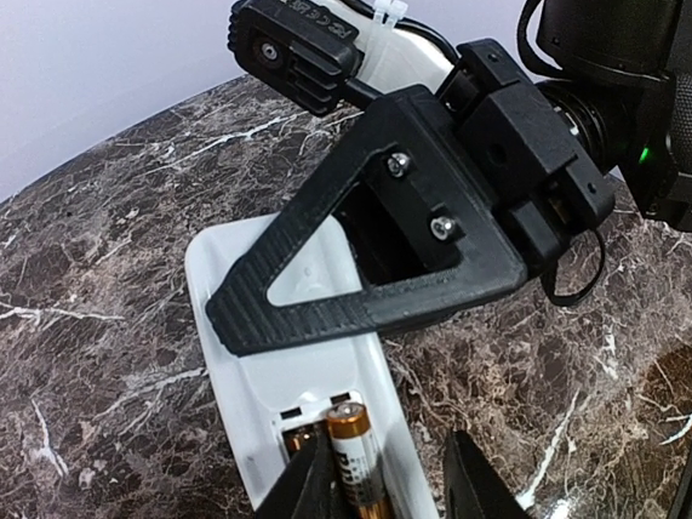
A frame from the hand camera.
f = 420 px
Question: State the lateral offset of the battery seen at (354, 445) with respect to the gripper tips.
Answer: left 8 mm

